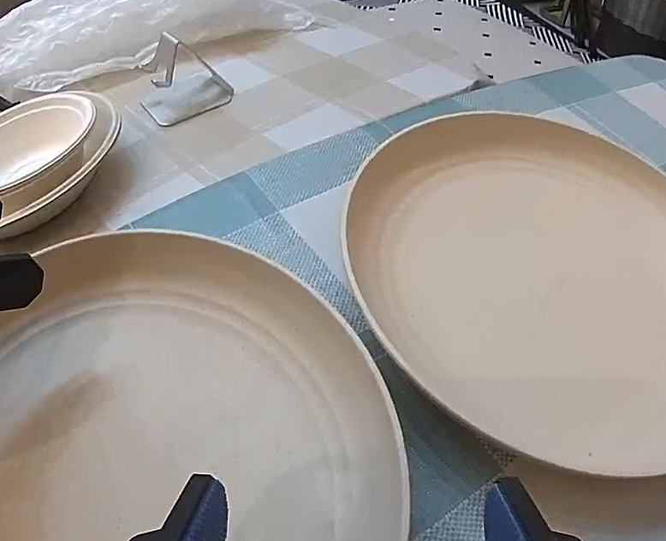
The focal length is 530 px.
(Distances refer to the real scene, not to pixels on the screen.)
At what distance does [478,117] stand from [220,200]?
5.55 inches

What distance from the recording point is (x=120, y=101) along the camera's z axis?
51.3 centimetres

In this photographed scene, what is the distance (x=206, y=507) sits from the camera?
98 mm

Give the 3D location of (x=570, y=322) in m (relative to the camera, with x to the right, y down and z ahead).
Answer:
(0.104, 0.020, 0.214)

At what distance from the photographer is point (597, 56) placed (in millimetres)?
1575

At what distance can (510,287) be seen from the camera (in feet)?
0.74

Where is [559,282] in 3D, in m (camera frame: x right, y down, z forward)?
(0.104, 0.003, 0.227)

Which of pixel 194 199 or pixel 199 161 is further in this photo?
pixel 199 161

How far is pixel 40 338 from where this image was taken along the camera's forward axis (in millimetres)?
198

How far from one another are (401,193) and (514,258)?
0.202 ft

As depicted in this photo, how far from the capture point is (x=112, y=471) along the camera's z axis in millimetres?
171

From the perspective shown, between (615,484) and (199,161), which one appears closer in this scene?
(615,484)

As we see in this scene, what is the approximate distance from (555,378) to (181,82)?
18.84 inches

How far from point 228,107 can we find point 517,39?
58.47 inches

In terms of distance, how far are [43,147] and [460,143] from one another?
1.140ft

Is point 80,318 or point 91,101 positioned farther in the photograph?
point 91,101

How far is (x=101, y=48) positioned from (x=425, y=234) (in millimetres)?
477

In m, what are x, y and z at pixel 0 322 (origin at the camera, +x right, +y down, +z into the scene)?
(-0.141, 0.016, 0.191)

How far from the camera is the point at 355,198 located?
222 mm

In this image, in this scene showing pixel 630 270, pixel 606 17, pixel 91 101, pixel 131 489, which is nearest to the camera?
pixel 131 489

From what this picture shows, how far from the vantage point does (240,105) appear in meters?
0.50

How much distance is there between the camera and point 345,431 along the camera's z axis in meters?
0.17

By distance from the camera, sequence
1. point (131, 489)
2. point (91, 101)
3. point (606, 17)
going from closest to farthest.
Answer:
point (131, 489) < point (91, 101) < point (606, 17)
